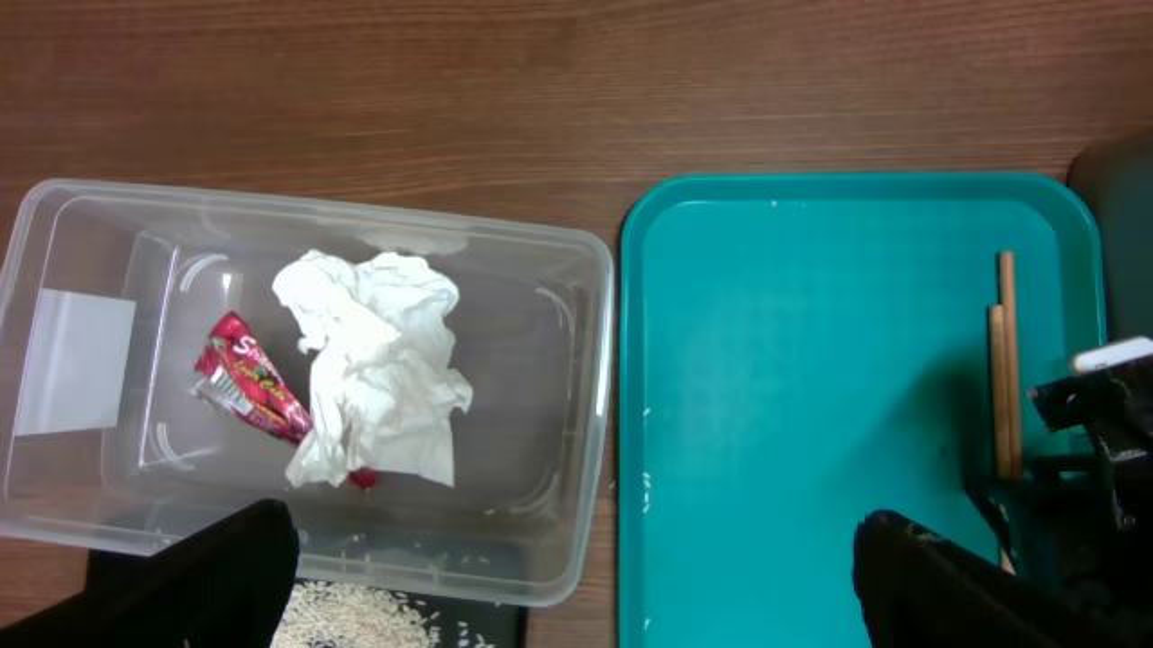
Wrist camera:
Horizontal move in the image needed to bring the red wrapper to the teal tray at x=811, y=279: right.
Horizontal move in the image needed to bring the teal tray at x=811, y=279 to the tissue: left.
In this shot, the vertical image direction of the teal tray at x=811, y=279 with respect to the red wrapper is up.
